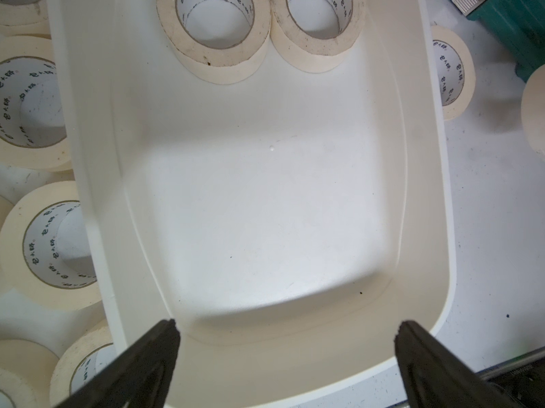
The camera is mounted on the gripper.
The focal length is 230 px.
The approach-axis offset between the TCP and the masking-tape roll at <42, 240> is 128mm.
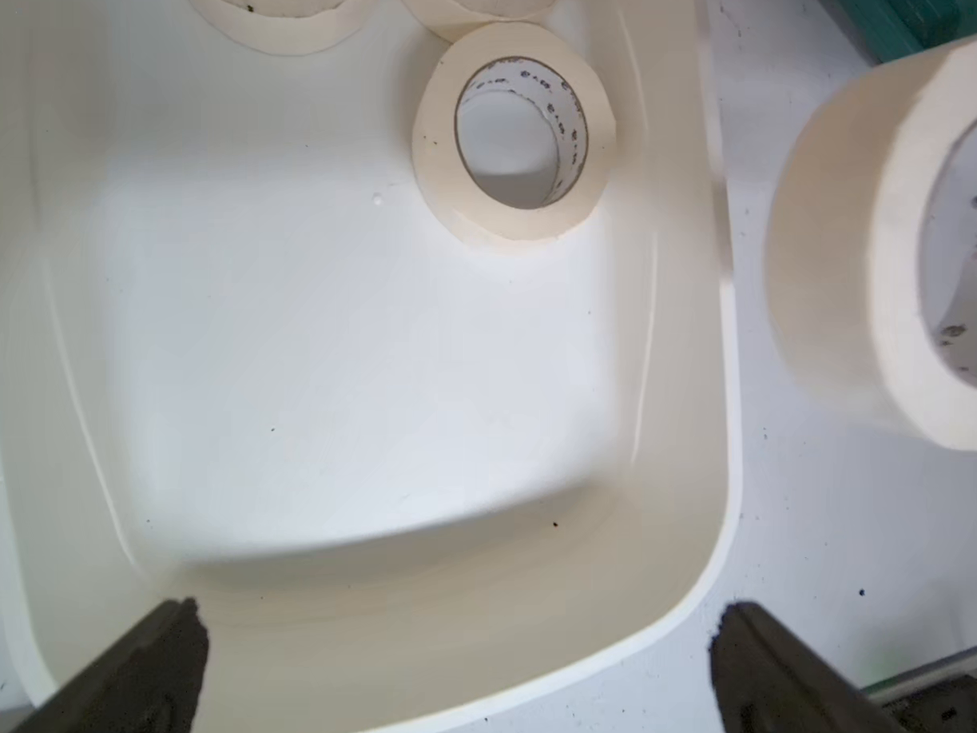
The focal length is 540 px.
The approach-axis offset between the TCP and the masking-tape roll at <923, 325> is 74mm.
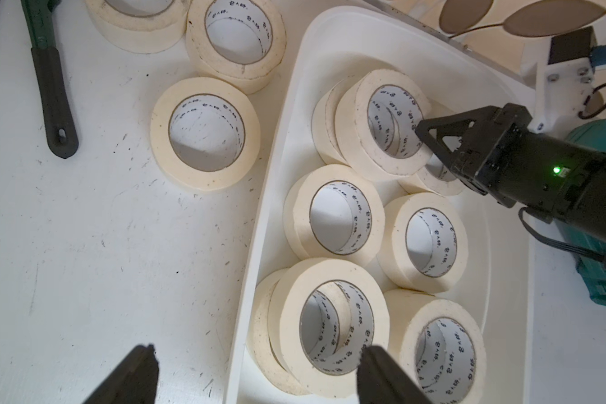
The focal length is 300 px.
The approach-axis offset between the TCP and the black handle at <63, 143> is 227mm.
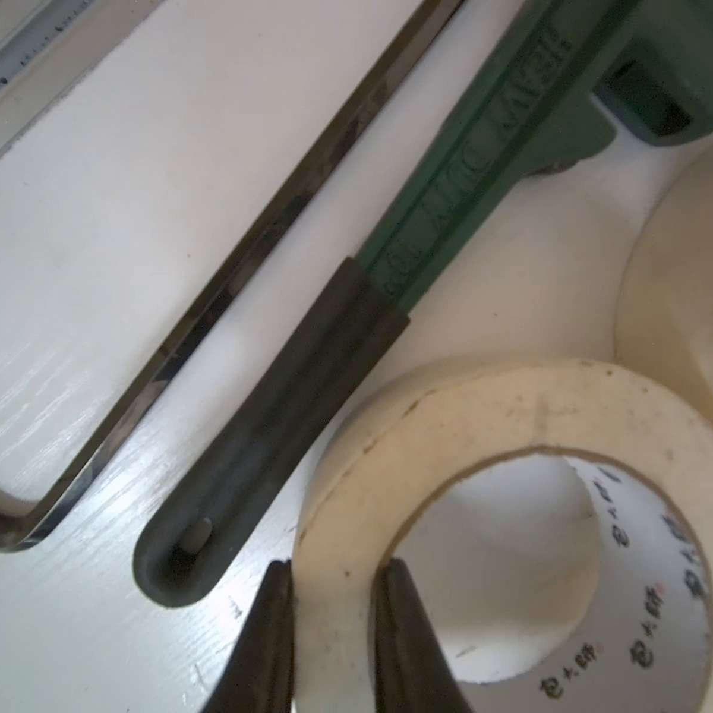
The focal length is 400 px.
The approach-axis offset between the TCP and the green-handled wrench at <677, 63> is 50mm.
